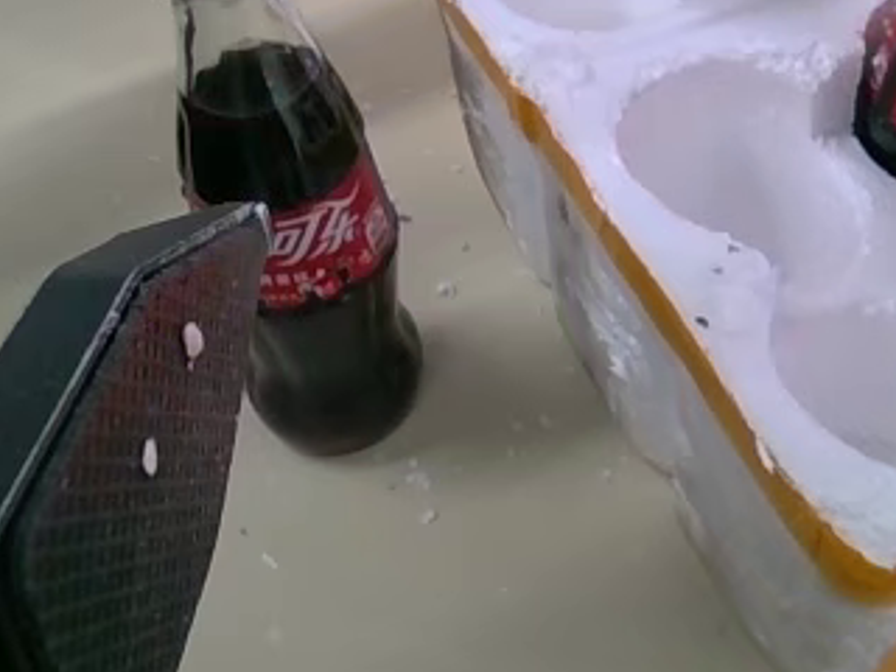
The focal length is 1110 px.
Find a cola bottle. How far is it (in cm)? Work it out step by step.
Location: (267, 116)
Endpoints: (190, 199), (366, 143)
Span in pixels = √((366 − 190)² + (199 − 143)²) = 185 px
True span ≈ 4.7 cm
Distance from the camera = focal length × true span / span in pixels = 1110 × 4.7 / 185 = 28.2 cm
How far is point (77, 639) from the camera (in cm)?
6.3
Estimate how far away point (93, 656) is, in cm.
6.5
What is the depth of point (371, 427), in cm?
33.9
